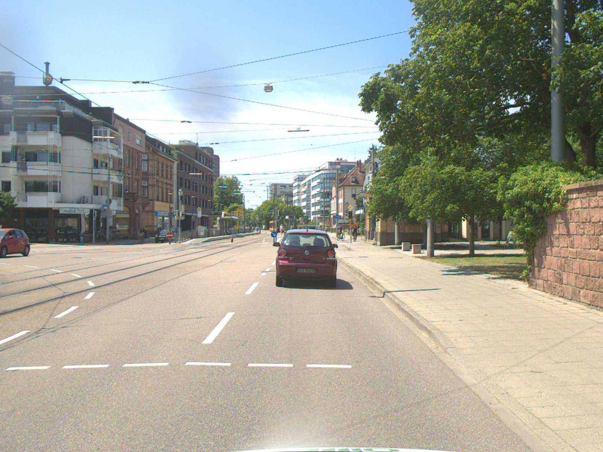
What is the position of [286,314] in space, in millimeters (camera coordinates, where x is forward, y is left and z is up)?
(10911, 268, -1508)

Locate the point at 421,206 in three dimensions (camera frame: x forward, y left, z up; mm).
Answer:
(29281, -5784, 889)

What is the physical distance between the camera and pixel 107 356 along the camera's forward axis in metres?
7.49

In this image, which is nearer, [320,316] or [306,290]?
[320,316]

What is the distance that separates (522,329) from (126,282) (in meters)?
13.1

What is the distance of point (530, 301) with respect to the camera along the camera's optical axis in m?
11.2

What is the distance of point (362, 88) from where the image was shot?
718 inches

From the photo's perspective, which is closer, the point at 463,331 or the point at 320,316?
the point at 463,331

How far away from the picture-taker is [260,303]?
488 inches

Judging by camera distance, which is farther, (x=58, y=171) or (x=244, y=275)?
(x=58, y=171)

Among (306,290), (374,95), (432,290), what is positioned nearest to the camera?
(432,290)

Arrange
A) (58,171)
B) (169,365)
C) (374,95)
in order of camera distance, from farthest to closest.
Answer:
(58,171), (374,95), (169,365)

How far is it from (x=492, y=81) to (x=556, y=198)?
8.26 metres

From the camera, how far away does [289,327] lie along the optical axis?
9.42 metres

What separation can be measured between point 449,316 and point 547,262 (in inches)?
137

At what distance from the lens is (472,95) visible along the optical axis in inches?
636

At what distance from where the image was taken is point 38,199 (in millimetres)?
59064

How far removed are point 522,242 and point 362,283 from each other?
5923mm

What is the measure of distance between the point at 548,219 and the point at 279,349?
22.8 feet

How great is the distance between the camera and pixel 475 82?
60.6ft

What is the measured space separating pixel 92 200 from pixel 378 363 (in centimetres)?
6358

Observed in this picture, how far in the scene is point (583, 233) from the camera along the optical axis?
10509 mm

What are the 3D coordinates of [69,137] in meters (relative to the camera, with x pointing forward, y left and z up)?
(60.84, 22.91, 8.39)
